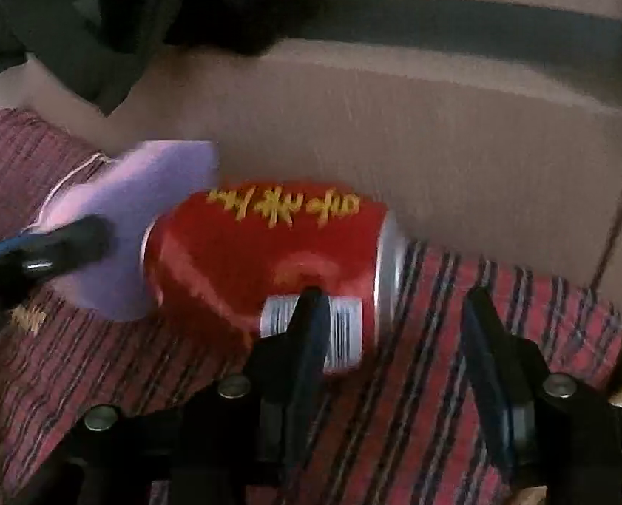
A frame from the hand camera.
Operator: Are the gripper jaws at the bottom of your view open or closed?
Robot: The gripper is open, with a clear gap between its two jaws.
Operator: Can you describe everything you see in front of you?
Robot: A red drink can with yellow characters and a barcode lies on its side on a reddish cloth with dark stripes. To its left is a soft lavender item with a thin white cord, and a dark finger-like part reaches in front of it from the left edge. My two black jaws are in the foreground, and behind the cloth are a plain brownish-grey surface and some dark items at the upper left.
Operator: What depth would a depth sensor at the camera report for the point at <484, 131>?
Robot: About 147 millimeters
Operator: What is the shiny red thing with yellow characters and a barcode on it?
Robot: A drink can.
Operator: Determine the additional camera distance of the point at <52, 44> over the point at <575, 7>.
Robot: About 61 millimeters
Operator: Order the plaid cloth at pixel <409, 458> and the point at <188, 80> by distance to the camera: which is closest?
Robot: The plaid cloth at pixel <409, 458>
